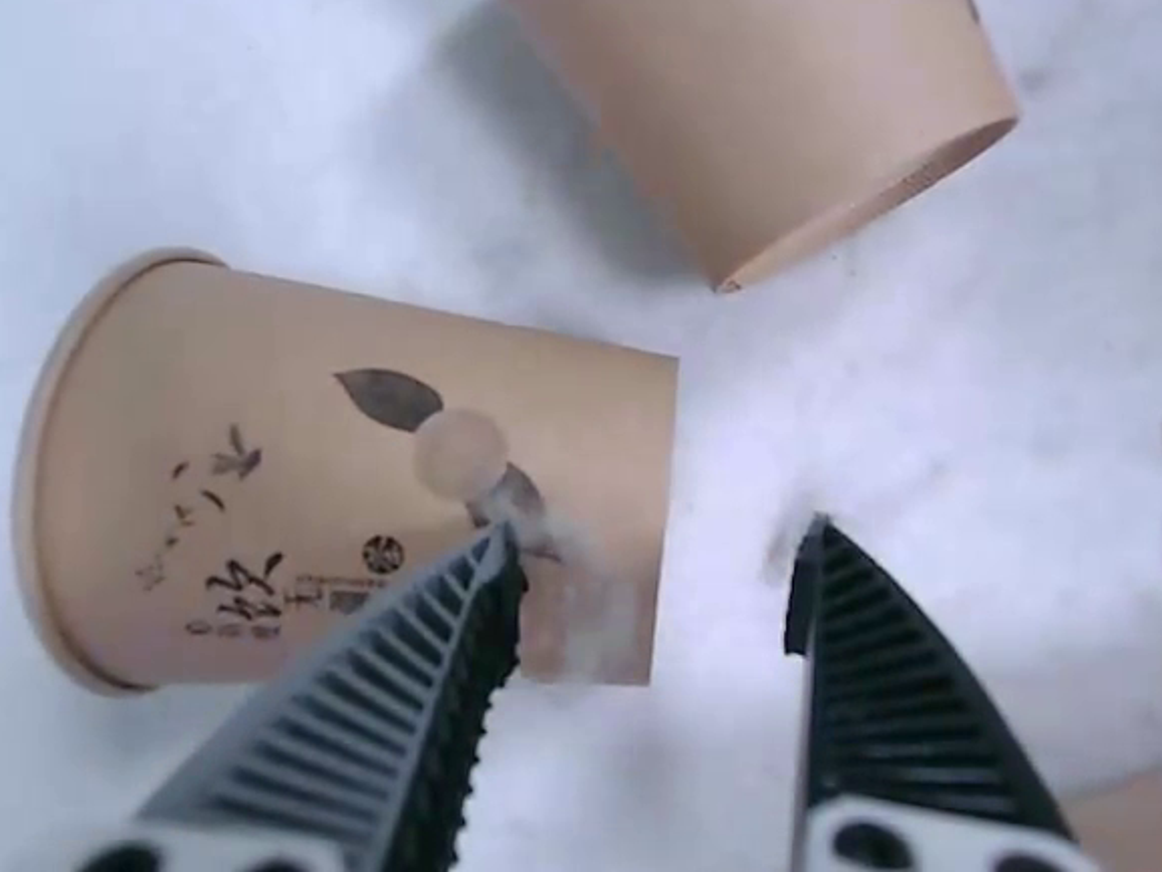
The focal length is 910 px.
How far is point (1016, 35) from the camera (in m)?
0.162
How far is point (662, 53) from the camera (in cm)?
12.2
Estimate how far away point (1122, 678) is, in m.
0.150
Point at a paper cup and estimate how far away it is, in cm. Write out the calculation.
Pixel: (250, 451)
Endpoints: (19, 462), (664, 512)
Size in pixels = √((664 - 19)² + (512 - 462)²) = 647 px
Actual size ≈ 9.4 cm
Distance = focal length × actual size / size in pixels = 910 × 9.4 / 647 = 13.2 cm
